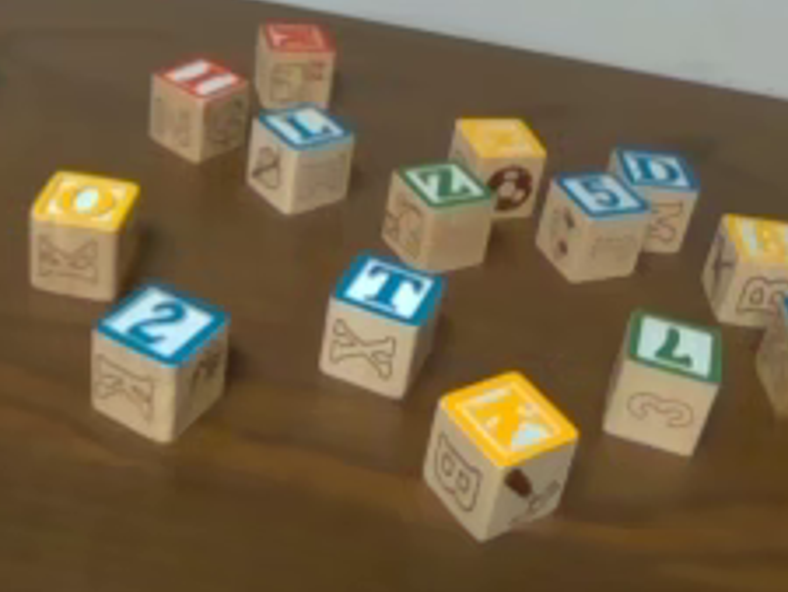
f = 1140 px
[request] If the photo were rotated 90 degrees clockwise, would the cube @ (379, 324) appear below or above the yellow block @ (506, 411)?
[a] below [b] above
[reply] [b]
[request] If I put my fingers on the left side of the yellow block @ (506, 411), from the camera's view, are they between the yellow block @ (506, 411) and the cube @ (379, 324)?
[a] yes [b] no
[reply] [a]
